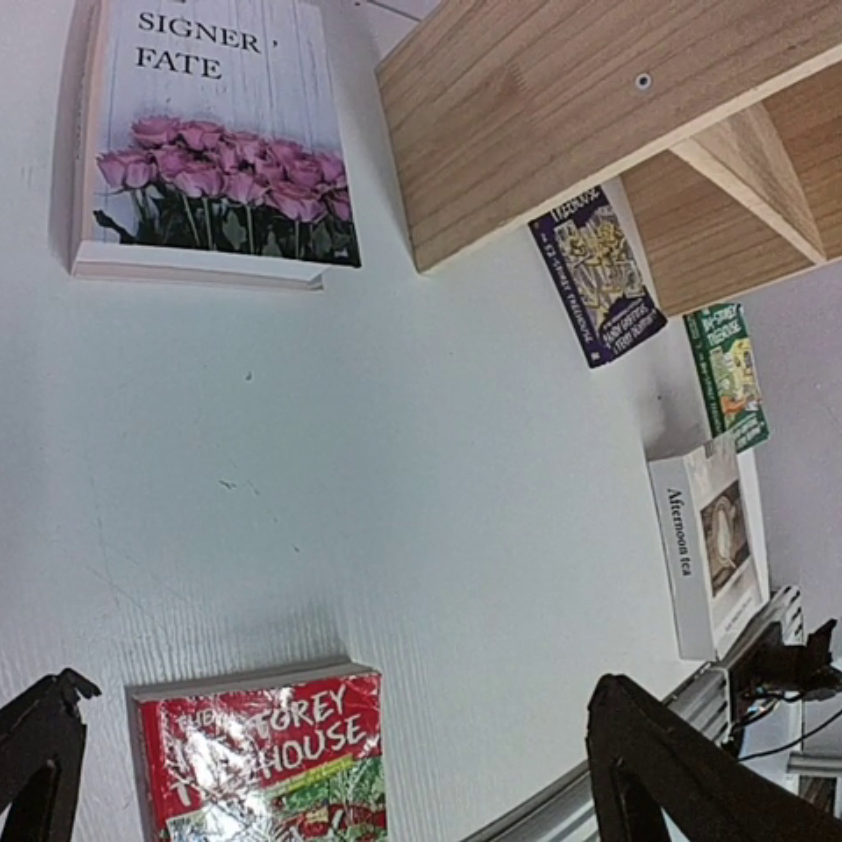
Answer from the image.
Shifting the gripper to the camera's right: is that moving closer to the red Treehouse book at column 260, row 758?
no
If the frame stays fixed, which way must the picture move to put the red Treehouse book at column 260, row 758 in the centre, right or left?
right
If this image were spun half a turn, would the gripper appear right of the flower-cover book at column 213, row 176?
no
